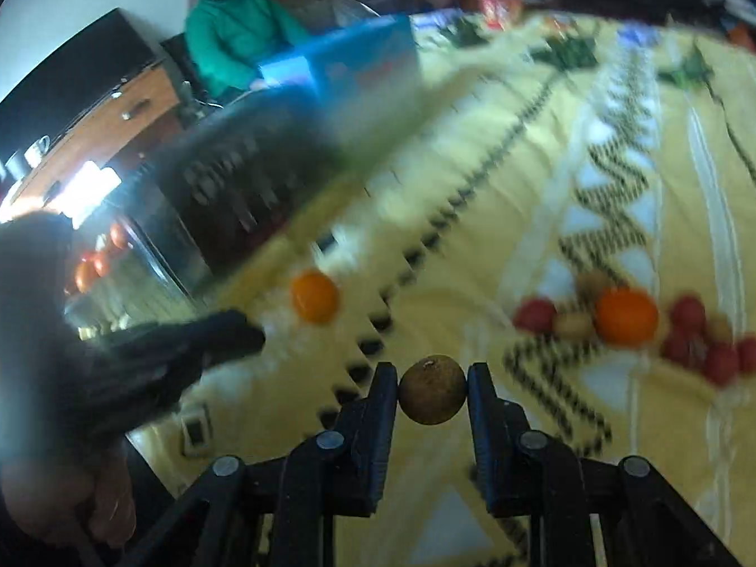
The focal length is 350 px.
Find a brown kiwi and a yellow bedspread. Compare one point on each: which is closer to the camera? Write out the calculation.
Brown kiwi: at (433, 385), depth ≈ 11.3 cm
Yellow bedspread: at (698, 221), depth ≈ 22.9 cm
Depths: 11.3 < 22.9
Answer: brown kiwi
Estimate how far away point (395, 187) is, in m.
0.310
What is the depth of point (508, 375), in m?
0.189
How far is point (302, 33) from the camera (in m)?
1.138
